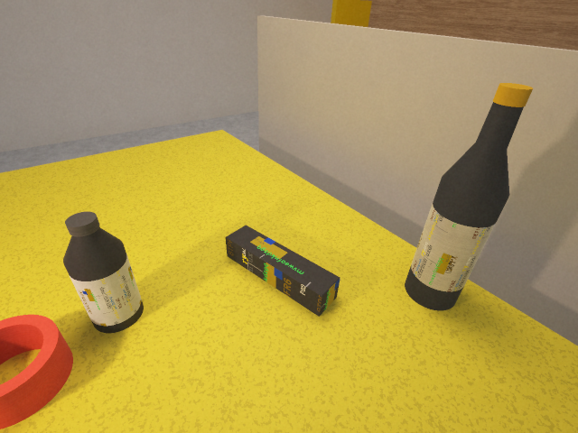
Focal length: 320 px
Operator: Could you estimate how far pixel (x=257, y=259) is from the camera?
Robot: Maybe 48.1 cm.
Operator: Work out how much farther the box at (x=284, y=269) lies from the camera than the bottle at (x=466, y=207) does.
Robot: Looks like 9.1 cm.
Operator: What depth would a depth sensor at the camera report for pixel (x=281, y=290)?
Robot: 47.6 cm, roughly.
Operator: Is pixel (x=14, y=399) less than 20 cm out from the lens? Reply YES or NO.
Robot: NO
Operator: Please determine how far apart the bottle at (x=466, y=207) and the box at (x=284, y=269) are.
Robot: Roughly 24.7 cm.
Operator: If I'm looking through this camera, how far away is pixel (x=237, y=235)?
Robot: The depth is 51.8 cm.
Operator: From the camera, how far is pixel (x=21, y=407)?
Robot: Roughly 31.5 cm from the viewpoint.
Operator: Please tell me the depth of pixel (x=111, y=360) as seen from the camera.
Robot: I'd say 37.9 cm.
